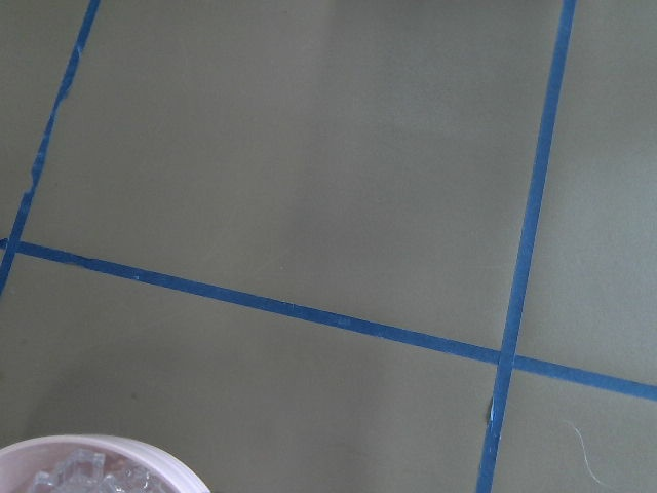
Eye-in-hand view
<question>does pixel (555, 394) exceed 0.74 m in distance from the camera
(A) Yes (B) No</question>
<answer>(B)</answer>
<question>does pixel (274, 160) sit further than 0.61 m away from the lens
(A) Yes (B) No</question>
<answer>(B)</answer>
<question>Which is at less depth: pixel (366, 336) or pixel (50, 113)?
(A) pixel (366, 336) (B) pixel (50, 113)</question>
<answer>(A)</answer>
<question>Please tell me the depth of pixel (163, 79) as seen from the camera.
(A) 0.401 m (B) 0.707 m (C) 1.247 m (D) 0.228 m</question>
<answer>(A)</answer>
<question>From the camera, how far is pixel (586, 159)?
(A) 0.359 m (B) 0.771 m</question>
<answer>(A)</answer>
<question>Tell me how far into the scene pixel (138, 256) sits, measured from the camera.
(A) 0.661 m (B) 2.021 m (C) 0.378 m (D) 1.156 m</question>
<answer>(C)</answer>
